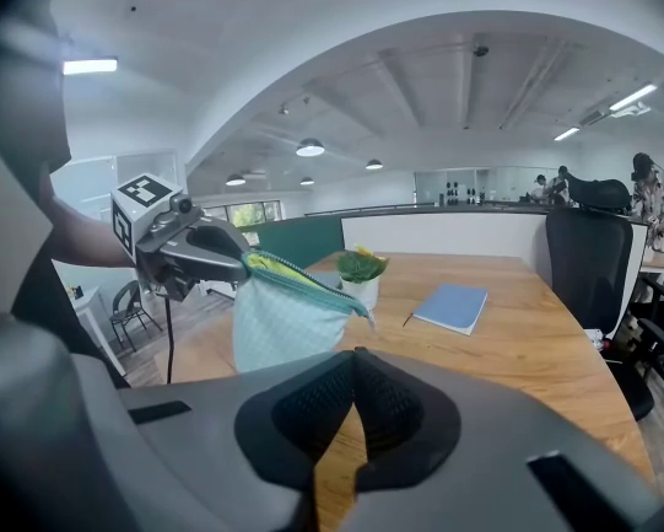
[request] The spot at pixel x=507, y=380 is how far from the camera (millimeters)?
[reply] The camera is 199 millimeters from the spot at pixel x=507, y=380.
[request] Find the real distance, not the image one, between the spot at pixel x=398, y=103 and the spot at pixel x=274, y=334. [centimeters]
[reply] About 493.4 centimeters, straight-line.
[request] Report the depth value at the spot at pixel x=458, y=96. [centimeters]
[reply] The depth is 258.9 centimeters.
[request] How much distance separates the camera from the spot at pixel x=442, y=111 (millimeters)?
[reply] That's 3249 millimeters.
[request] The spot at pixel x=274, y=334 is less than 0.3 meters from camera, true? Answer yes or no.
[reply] yes
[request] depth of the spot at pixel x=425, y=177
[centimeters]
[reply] The depth is 465.9 centimeters.
